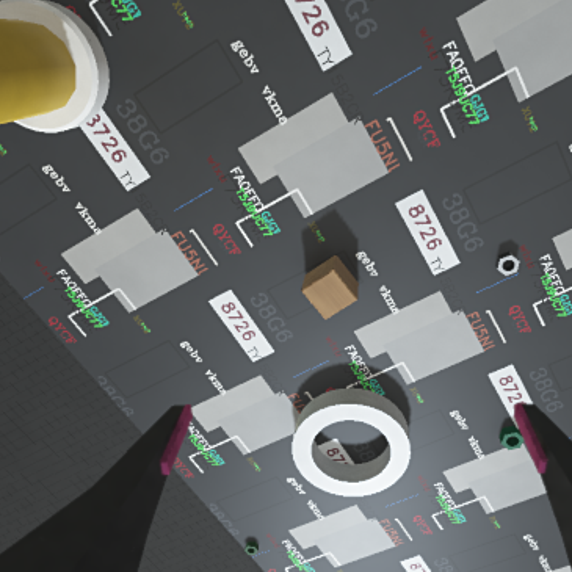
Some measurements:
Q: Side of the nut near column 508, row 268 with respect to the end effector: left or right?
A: right
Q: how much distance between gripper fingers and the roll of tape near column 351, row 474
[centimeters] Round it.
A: 40
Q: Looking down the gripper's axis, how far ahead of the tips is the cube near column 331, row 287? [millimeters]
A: 253
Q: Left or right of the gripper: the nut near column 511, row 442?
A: right
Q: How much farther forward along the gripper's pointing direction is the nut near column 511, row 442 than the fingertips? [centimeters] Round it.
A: 27
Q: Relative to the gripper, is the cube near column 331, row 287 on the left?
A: Yes.
